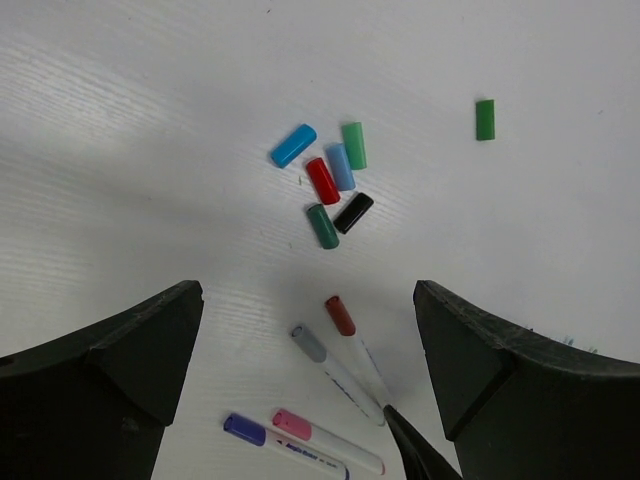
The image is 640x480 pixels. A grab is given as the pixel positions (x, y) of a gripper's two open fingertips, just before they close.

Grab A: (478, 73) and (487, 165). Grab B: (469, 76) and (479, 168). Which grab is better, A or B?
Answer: A

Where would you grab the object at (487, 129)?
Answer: [[469, 124], [497, 118]]

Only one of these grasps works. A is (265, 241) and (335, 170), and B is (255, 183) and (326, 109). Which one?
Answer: B

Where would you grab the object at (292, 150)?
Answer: [[266, 179], [317, 113]]

